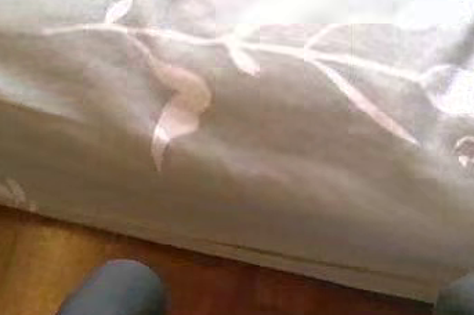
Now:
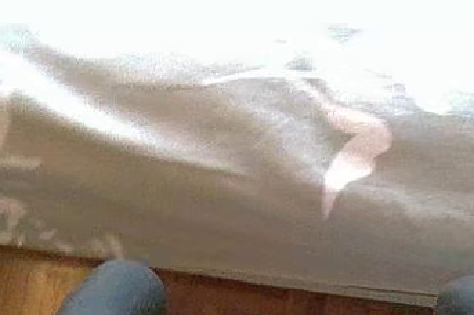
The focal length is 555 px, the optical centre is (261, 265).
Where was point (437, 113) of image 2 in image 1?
[250, 74]
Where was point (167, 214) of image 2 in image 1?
[36, 160]
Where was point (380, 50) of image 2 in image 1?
[201, 10]
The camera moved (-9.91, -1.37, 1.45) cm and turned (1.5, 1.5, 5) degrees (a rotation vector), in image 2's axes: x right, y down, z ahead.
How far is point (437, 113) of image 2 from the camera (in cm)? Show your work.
Match in image 1: (250, 74)
Lens distortion: small
Corrected for the turn = (250, 74) rotated by (-1.5, -1.5, -5) degrees = (220, 92)
Parallax in x = 220 − 437 = -217 px
Pixels from centre = 220 − 261 = -41 px
Depth = (focal length × move right − pixels from centre × move ahead) / parallax = (555 × (-9.91) − (-41) × 1.45) / (-217) = (-5500.05 − (-59.45)) / (-217) = -5440.6 / (-217) = 25.1 cm
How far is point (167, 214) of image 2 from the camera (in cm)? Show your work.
Match in image 1: (36, 160)
Lens distortion: small
Corrected for the turn = (36, 160) rotated by (-1.5, -1.5, -5) degrees = (12, 195)
Parallax in x = 12 − 167 = -155 px
Pixels from centre = 12 − 261 = -249 px
Depth = (focal length × move right − pixels from centre × move ahead) / parallax = (555 × (-9.91) − (-249) × 1.45) / (-155) = (-5500.05 − (-361.05)) / (-155) = -5139 / (-155) = 33.2 cm
